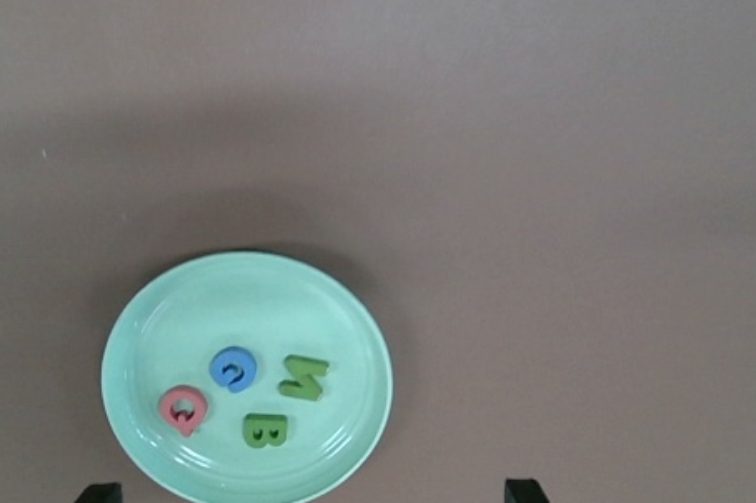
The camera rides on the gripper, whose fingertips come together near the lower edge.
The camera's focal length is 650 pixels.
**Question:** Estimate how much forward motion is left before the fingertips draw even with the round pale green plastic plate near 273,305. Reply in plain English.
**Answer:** The round pale green plastic plate near 273,305 lies ahead of the gripper tips, along the gripper axis, by 11.2 inches.

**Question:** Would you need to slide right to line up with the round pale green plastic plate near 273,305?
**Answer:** nope

